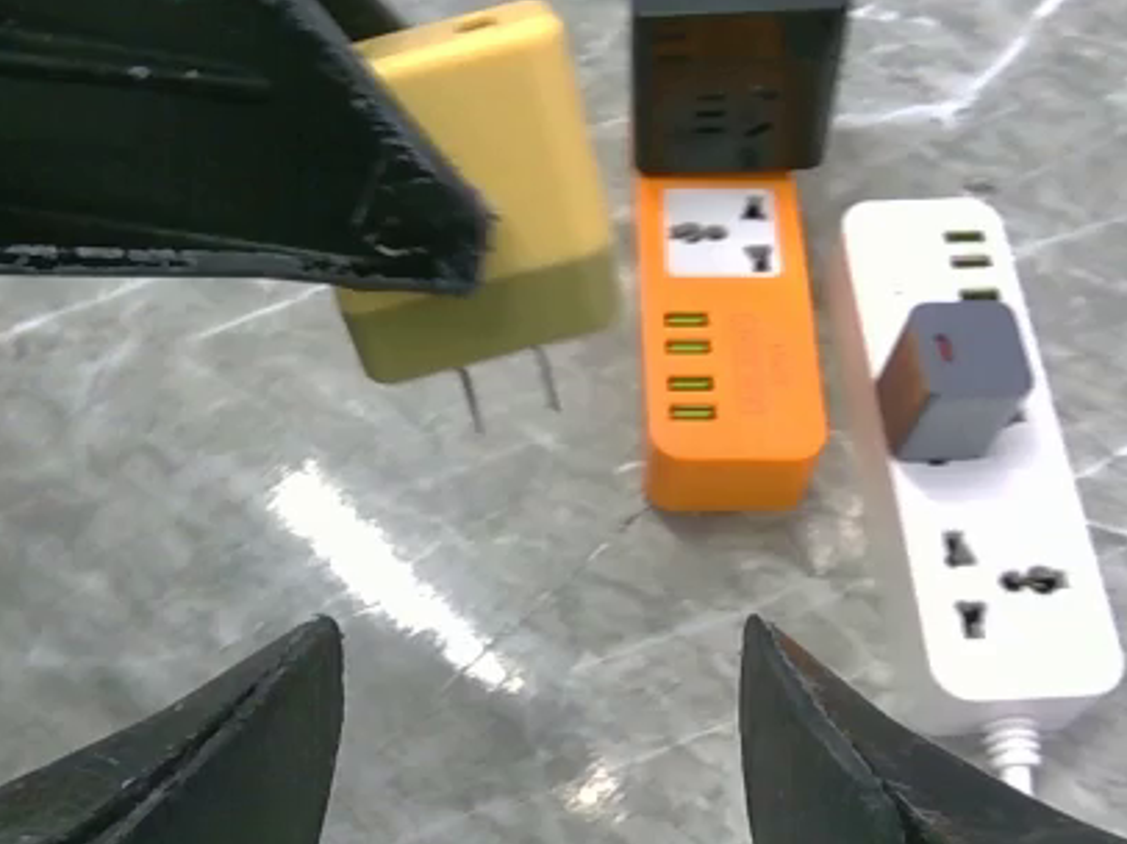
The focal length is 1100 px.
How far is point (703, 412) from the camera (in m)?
0.30
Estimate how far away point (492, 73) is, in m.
0.14
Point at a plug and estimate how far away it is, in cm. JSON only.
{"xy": [531, 156], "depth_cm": 14.9}
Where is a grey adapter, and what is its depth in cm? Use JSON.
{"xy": [947, 378], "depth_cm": 26.6}
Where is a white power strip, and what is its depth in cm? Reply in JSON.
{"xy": [992, 523], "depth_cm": 28.6}
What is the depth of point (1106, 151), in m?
0.38
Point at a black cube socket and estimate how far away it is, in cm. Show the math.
Location: (739, 23)
Endpoints: (630, 26), (844, 22)
Size in pixels = √((844 − 630)² + (26 − 22)²) = 214 px
Actual size ≈ 5.6 cm
Distance from the camera = focal length × actual size ÷ size in pixels = 1100 × 5.6 ÷ 214 = 28.8 cm
